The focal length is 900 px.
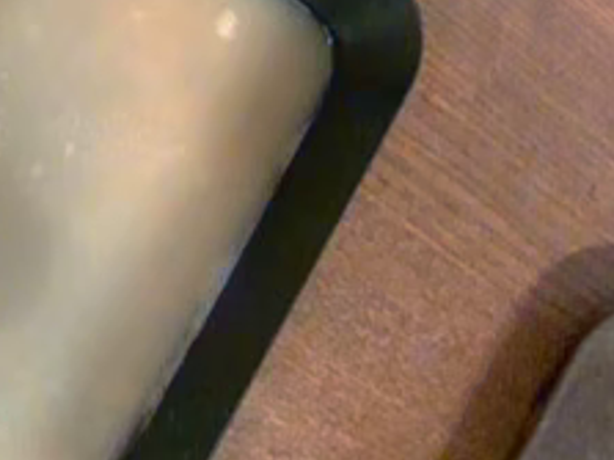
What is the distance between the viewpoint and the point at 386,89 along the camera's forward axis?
0.890 ft

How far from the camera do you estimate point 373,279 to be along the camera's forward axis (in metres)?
0.311

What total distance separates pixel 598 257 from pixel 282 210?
0.458 feet

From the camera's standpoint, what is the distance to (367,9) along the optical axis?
275mm

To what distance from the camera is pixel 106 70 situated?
0.855 feet

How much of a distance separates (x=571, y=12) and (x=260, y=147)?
5.43 inches

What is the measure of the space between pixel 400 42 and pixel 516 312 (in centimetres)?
11.8

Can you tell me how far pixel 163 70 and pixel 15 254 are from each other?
72 mm

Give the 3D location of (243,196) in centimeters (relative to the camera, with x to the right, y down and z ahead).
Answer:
(-2.0, -1.0, 28.2)

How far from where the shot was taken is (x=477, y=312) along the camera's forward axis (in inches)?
13.06

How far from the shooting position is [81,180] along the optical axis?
0.257 meters

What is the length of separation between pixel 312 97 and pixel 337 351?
83mm

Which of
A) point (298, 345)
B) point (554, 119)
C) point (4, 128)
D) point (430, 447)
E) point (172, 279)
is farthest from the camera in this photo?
point (554, 119)

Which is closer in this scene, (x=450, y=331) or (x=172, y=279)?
(x=172, y=279)

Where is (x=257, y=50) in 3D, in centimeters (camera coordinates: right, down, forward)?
(-1.6, -5.6, 28.4)

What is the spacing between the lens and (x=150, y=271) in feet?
0.874

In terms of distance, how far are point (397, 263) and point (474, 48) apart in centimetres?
8.1

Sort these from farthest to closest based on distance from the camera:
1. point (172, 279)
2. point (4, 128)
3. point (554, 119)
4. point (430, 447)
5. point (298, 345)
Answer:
1. point (554, 119)
2. point (430, 447)
3. point (298, 345)
4. point (172, 279)
5. point (4, 128)

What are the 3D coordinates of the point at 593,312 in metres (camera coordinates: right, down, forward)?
(0.101, 0.031, 0.357)

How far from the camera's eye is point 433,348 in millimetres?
322

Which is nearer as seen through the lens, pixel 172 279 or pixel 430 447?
pixel 172 279

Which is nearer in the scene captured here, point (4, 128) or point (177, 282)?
point (4, 128)

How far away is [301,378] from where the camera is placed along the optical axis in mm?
297
